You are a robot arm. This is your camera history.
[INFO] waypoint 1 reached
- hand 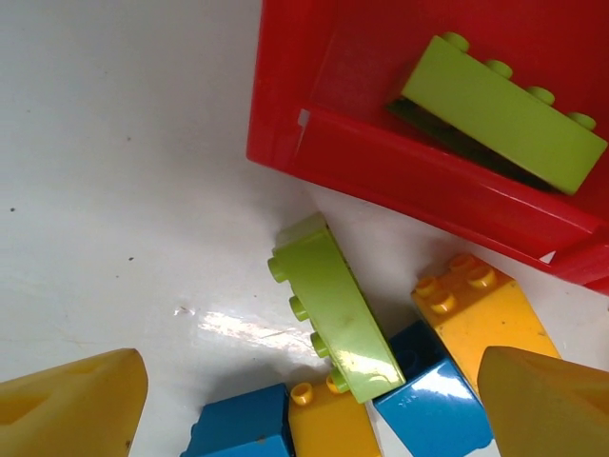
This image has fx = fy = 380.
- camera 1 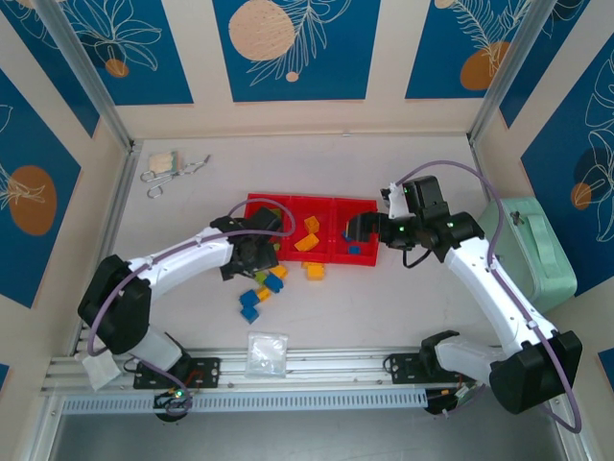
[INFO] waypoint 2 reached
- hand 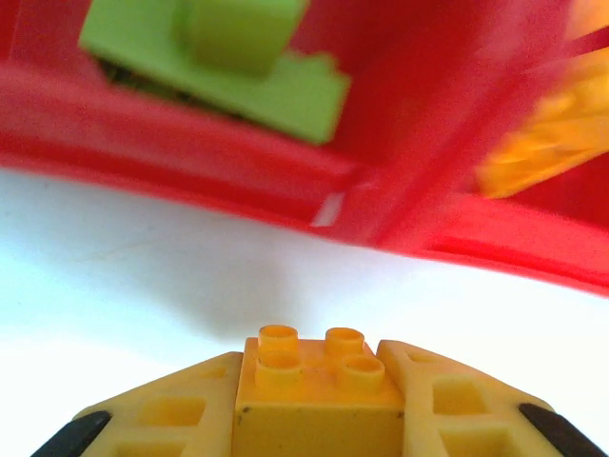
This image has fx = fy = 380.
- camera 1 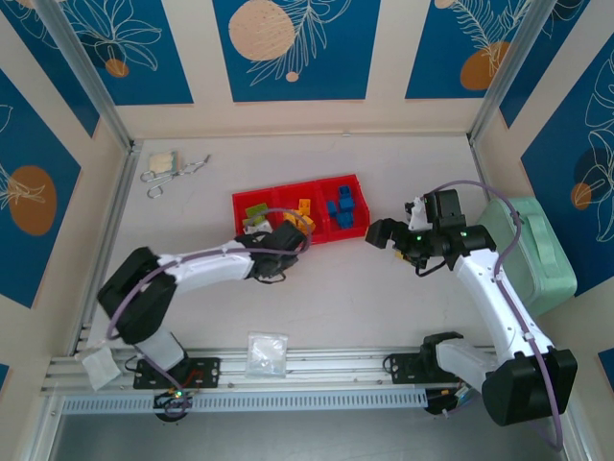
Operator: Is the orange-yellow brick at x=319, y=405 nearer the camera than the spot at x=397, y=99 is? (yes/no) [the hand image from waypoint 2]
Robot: yes
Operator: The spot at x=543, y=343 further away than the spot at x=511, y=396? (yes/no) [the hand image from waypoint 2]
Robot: yes
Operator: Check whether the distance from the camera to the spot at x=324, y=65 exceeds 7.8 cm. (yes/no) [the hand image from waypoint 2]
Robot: yes
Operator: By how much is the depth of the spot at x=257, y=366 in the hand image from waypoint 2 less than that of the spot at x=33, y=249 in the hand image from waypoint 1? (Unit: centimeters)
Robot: 8.3 cm
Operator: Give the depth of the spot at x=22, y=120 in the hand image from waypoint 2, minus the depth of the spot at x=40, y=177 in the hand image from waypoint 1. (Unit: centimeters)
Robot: -6.9 cm
